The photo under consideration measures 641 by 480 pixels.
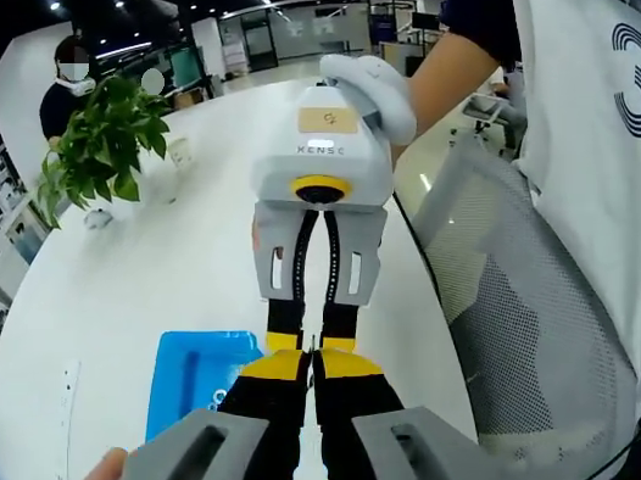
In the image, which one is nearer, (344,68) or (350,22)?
(344,68)

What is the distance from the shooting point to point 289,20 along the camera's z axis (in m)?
4.293

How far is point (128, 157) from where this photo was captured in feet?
1.371

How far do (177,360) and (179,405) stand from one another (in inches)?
2.31

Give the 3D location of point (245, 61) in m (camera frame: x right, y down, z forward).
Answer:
(-1.777, -4.344, 4.986)

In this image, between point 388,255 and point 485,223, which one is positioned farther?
point 388,255

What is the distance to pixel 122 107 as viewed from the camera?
0.374m

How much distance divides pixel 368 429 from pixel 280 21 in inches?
263.03

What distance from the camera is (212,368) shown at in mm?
268

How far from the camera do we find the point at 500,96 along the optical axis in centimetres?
156.6

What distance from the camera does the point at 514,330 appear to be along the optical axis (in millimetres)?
223

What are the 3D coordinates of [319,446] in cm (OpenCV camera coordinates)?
(0.2, 21.0, 20.0)

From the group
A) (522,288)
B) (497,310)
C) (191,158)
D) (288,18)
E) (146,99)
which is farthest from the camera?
(288,18)

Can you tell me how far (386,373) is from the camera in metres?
0.250

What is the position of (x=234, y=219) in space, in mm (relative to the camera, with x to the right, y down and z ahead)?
(-162, -38, 467)

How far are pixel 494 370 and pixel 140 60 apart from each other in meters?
6.519

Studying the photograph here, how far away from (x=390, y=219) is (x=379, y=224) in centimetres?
26.5

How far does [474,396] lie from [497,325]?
9.8 cm

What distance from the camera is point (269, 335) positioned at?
156 millimetres

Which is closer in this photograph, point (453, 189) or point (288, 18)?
point (453, 189)

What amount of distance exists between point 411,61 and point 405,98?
5472 millimetres

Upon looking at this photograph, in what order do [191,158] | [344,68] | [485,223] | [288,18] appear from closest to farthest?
[344,68]
[485,223]
[191,158]
[288,18]

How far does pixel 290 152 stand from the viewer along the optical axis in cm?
10.3
